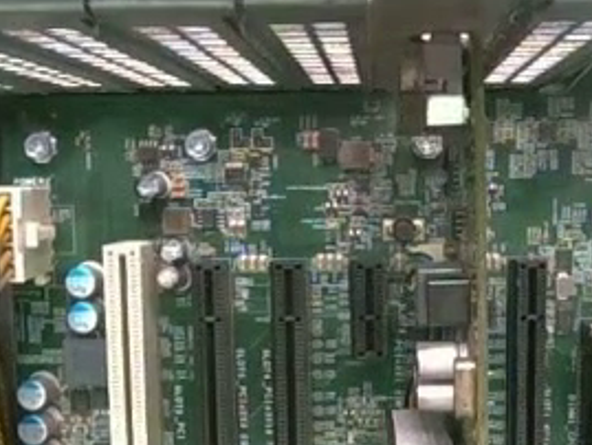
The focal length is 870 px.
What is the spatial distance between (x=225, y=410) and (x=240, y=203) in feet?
0.18

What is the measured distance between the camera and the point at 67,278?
0.23 meters

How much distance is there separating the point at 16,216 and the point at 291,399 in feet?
0.27

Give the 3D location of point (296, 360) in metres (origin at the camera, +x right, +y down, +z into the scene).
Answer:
(0.000, 0.036, 0.227)

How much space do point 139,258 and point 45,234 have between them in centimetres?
2.5

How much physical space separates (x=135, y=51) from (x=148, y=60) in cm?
1.0

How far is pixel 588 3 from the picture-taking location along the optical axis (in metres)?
0.12

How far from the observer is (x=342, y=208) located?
226 mm

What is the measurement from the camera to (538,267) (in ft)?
0.70

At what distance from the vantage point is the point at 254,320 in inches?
9.04

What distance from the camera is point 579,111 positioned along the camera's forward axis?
0.22m

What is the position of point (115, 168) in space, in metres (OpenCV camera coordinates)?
(-0.046, -0.014, 0.232)

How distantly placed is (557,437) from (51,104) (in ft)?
0.52

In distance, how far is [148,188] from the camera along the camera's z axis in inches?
8.77

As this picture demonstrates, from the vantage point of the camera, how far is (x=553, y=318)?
0.22m

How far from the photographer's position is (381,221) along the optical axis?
225mm

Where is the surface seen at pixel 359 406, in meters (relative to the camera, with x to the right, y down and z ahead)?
(0.017, 0.049, 0.227)

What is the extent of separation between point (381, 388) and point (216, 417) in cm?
4.4
